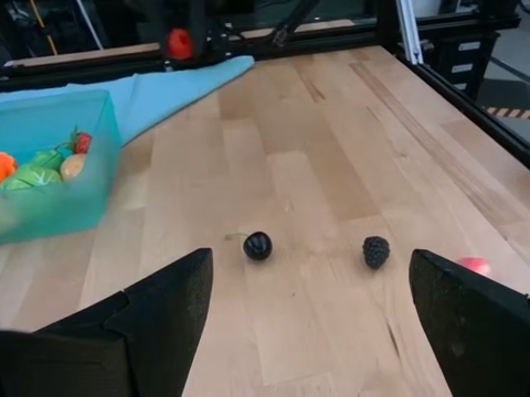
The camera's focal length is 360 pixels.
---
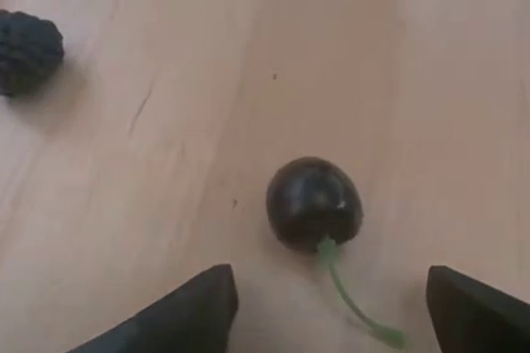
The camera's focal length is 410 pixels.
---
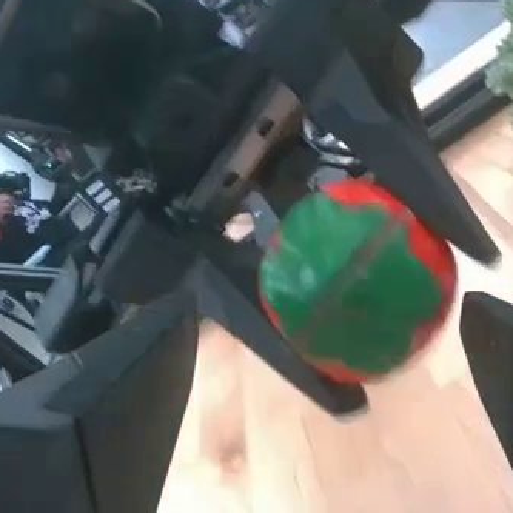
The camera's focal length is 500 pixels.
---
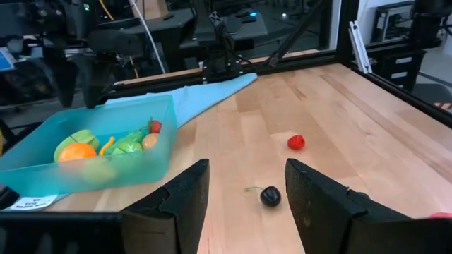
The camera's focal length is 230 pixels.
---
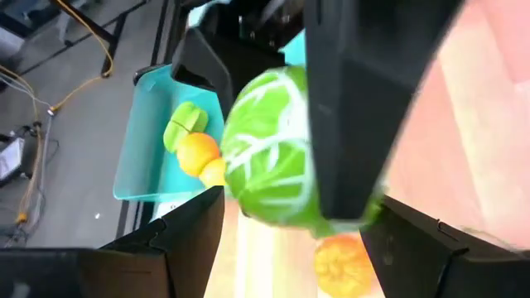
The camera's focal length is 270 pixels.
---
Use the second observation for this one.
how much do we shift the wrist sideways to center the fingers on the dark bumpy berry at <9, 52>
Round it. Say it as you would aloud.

Left nine centimetres.

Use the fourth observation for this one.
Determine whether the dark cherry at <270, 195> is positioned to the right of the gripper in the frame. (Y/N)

Y.

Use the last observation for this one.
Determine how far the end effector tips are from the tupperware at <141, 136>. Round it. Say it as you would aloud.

Thirty-three centimetres.

